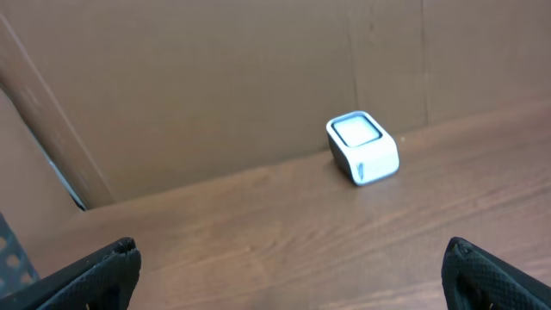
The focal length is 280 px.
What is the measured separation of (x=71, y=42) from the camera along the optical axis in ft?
1.832

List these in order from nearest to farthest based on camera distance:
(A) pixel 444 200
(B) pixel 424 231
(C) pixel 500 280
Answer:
1. (C) pixel 500 280
2. (B) pixel 424 231
3. (A) pixel 444 200

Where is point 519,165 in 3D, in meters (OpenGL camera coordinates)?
(0.377, -0.015, -0.429)

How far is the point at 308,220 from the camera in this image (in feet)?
1.465

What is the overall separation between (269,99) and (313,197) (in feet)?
0.779

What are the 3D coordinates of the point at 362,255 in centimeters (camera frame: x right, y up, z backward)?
(11.0, -12.9, -36.0)

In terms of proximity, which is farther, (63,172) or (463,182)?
(63,172)

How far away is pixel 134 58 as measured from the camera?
571 mm

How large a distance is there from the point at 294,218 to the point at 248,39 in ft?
1.168

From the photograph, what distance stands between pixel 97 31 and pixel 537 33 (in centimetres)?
87.1

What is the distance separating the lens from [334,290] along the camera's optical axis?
32.7 cm

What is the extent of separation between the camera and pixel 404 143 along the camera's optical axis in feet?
1.909

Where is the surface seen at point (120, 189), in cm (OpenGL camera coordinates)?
(-40.0, -8.5, -71.2)

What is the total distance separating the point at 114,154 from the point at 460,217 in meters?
0.705

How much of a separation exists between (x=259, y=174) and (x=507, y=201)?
1.423 ft

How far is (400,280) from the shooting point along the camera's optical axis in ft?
1.037

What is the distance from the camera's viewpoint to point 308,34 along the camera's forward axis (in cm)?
54.7

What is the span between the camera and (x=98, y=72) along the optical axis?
22.99 inches

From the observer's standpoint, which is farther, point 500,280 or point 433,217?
point 433,217

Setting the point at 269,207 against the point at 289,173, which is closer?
the point at 269,207

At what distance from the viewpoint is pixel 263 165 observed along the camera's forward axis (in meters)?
0.678

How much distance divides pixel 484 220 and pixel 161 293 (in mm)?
448

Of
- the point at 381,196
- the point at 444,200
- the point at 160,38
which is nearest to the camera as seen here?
the point at 444,200
